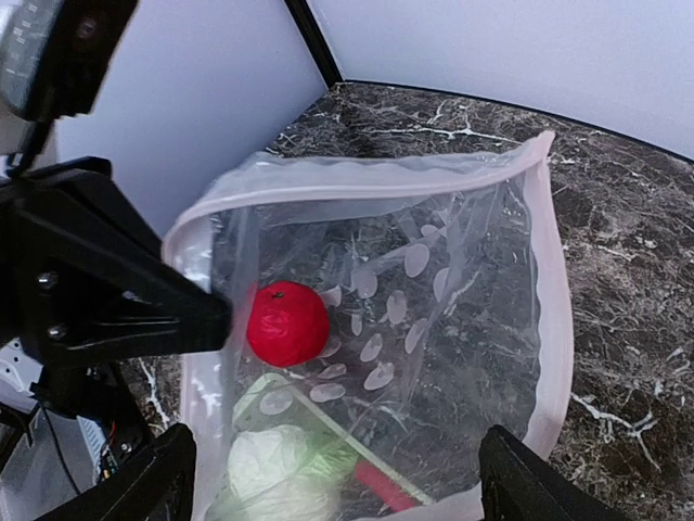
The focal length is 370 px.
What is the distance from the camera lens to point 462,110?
0.548 meters

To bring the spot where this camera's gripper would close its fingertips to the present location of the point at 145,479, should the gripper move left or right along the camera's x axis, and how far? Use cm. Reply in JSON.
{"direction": "left", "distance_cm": 4.3}

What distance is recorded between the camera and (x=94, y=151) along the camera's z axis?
0.511 m

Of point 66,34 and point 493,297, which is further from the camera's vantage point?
point 493,297

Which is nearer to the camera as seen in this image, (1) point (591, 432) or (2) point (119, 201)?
(2) point (119, 201)

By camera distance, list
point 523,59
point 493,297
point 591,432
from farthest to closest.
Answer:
point 523,59
point 493,297
point 591,432

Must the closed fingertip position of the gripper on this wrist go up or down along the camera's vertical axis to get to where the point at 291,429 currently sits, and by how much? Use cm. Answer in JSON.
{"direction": "down", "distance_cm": 8.9}

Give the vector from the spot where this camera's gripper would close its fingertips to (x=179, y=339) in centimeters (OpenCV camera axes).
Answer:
(-5.1, -2.7, 1.7)

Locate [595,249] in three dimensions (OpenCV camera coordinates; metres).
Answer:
(0.286, -0.014, 0.342)

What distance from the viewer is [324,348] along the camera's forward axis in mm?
357

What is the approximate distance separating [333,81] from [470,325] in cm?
65.4

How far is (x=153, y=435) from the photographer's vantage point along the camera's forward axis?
0.419 m

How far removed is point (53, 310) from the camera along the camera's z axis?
3.96 inches

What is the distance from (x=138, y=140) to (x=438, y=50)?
1.777 feet

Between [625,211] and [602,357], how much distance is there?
18.8 cm

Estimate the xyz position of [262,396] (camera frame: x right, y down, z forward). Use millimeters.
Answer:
(-67, 122, 316)

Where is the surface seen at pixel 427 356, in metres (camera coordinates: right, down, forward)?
(0.089, 0.093, 0.348)

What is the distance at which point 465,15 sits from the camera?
1.519 feet

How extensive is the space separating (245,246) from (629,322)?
36.8 cm

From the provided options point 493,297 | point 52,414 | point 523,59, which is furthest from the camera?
point 52,414

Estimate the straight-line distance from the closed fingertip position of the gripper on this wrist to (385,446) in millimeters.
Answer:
235

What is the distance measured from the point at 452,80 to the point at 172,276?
63.4 cm

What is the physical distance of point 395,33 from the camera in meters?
0.582

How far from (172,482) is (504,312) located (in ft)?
1.122

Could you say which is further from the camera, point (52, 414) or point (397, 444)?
point (52, 414)

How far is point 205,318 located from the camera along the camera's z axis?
0.108m

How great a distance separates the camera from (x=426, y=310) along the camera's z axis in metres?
0.370
